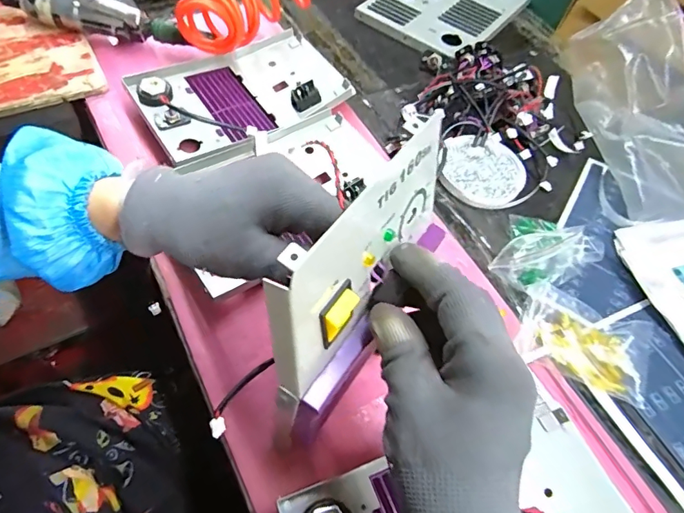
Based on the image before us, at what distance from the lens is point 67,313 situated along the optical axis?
89.8cm

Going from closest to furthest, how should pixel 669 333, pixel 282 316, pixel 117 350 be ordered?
pixel 282 316
pixel 669 333
pixel 117 350

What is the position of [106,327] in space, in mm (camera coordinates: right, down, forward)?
(-525, 157, 1009)

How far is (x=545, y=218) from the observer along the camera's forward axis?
0.54 metres

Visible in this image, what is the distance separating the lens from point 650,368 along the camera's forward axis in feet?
1.46

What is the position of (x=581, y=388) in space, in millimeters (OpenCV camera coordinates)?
(213, 119, 434)

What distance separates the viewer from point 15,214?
25.4 cm

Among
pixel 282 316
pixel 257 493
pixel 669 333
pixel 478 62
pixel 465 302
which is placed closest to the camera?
pixel 282 316

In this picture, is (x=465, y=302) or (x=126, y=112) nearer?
(x=465, y=302)

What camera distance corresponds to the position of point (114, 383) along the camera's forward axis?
506mm

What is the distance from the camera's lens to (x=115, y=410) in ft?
1.57

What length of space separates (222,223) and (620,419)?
385 millimetres

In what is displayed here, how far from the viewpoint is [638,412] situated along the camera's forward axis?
427 millimetres

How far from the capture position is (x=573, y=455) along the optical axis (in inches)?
14.33

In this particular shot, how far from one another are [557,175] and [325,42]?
0.36m

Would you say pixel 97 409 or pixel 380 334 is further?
pixel 97 409

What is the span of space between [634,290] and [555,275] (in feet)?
0.31

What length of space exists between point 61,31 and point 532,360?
67.6cm

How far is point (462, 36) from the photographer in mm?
700

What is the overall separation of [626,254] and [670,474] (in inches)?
8.33

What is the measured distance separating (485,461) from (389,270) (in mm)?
104

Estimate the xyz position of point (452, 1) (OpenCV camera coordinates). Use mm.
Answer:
(174, -407, 762)
